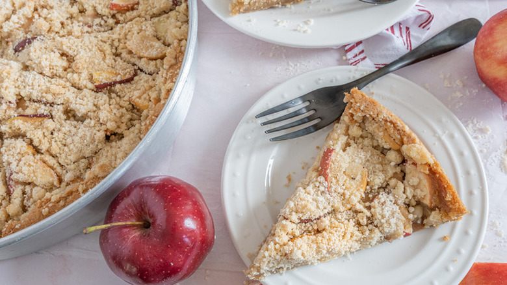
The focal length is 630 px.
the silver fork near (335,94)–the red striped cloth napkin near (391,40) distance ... 0.06 meters
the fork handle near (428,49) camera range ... 0.46 meters
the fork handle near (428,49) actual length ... 0.10 meters
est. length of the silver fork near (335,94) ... 0.17 meters
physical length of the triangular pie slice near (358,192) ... 0.14 meters
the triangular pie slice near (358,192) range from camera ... 0.41 meters
